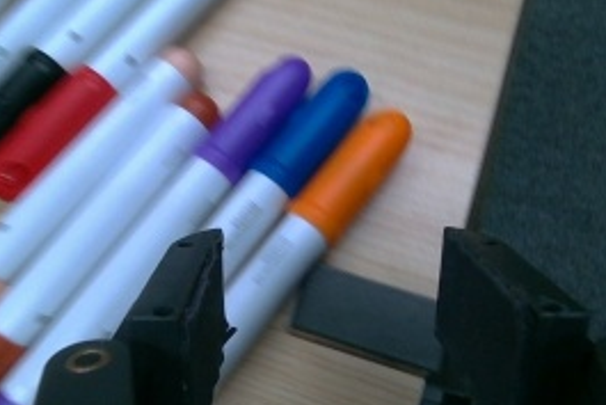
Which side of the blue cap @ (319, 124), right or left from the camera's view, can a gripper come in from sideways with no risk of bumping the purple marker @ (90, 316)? right
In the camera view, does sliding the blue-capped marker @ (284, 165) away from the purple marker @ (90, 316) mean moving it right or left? right
